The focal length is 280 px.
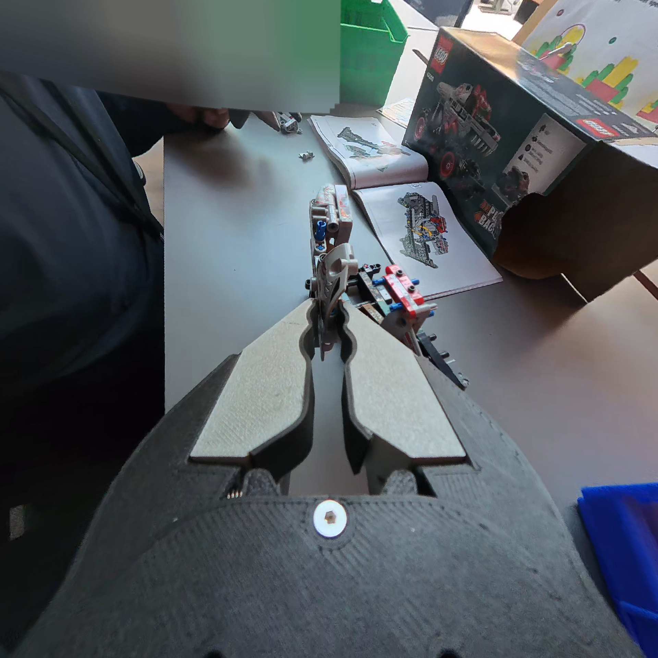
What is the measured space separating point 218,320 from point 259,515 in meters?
0.235

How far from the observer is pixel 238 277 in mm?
289

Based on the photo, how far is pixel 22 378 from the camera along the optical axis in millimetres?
253

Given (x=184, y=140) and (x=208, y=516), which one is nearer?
(x=208, y=516)

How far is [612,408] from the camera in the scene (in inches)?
10.58

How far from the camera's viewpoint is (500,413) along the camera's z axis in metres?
0.251

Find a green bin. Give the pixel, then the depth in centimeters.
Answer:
(366, 49), 44.7 centimeters

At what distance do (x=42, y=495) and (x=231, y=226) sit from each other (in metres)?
0.361

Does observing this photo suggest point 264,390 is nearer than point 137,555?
No

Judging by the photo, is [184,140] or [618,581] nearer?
[618,581]

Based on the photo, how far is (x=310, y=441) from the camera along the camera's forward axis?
0.267 ft

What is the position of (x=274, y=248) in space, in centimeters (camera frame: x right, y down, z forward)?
(-6.3, -9.2, 31.6)

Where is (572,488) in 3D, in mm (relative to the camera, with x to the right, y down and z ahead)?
(200, 131, 227)

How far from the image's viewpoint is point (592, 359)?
29.5 cm

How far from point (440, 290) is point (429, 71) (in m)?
0.309

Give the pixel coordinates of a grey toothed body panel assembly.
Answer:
[334, 265]

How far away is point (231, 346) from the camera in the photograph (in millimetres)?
250

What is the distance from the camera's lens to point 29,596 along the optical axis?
208 millimetres

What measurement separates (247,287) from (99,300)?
162mm
